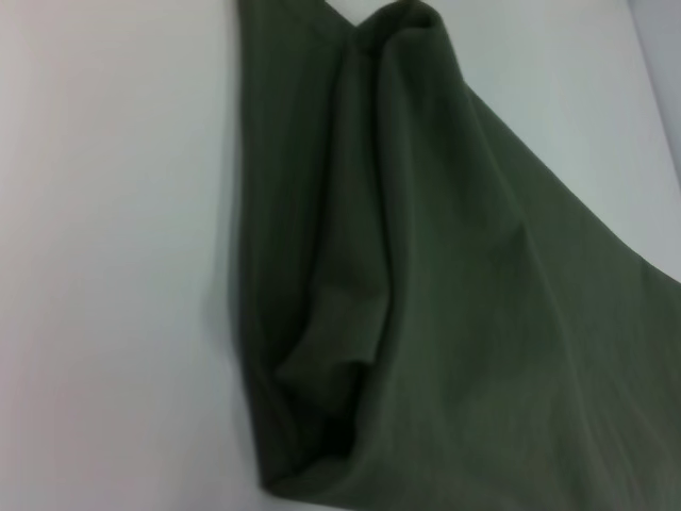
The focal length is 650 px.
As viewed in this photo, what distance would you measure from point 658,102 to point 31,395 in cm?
108.7

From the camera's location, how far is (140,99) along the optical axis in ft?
0.677

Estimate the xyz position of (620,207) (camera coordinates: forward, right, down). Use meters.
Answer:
(0.642, 0.281, -0.052)

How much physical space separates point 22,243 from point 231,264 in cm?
6.8

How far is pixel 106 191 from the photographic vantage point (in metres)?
0.186

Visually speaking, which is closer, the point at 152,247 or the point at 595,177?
the point at 152,247

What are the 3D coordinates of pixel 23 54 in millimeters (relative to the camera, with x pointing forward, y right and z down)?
(179, -85, -56)

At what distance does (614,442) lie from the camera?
417 millimetres

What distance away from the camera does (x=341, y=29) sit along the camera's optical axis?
31.6cm

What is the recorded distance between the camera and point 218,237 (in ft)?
0.699

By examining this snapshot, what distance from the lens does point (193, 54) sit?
23.2 centimetres

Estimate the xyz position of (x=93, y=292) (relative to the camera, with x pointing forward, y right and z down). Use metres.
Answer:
(0.172, -0.064, 0.008)

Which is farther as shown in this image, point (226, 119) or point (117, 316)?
point (226, 119)

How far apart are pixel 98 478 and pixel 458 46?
0.366 m

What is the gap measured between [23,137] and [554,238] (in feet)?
1.208

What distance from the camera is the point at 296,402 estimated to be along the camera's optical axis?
0.214 metres

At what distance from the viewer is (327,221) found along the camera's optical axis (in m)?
0.251

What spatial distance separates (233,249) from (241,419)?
56 millimetres

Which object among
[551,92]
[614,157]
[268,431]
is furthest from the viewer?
[614,157]

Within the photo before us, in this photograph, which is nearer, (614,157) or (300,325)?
(300,325)

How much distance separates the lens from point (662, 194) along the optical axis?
837 millimetres

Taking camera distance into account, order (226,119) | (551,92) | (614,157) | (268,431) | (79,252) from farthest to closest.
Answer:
1. (614,157)
2. (551,92)
3. (226,119)
4. (268,431)
5. (79,252)

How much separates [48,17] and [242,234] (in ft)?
0.283
